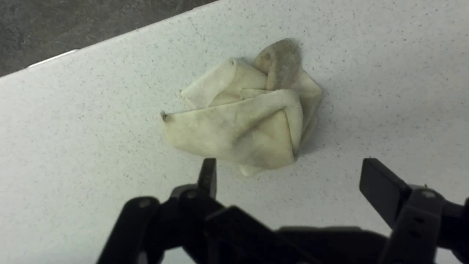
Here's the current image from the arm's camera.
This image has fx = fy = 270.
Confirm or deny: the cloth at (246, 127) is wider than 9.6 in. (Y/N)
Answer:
N
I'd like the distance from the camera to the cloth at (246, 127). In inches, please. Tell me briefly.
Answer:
Roughly 13.0 in from the viewpoint.
